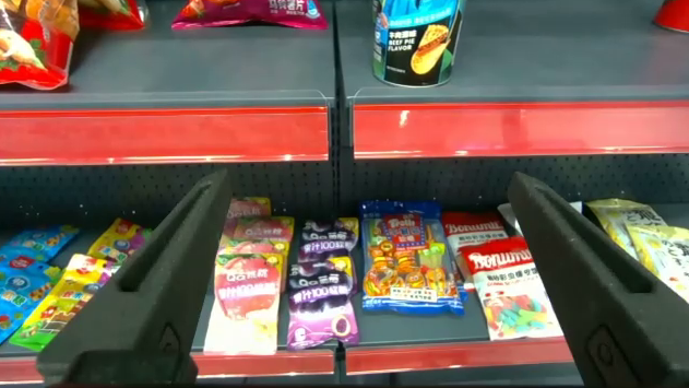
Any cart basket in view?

no

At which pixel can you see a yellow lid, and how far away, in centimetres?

I can't find the yellow lid in this picture.

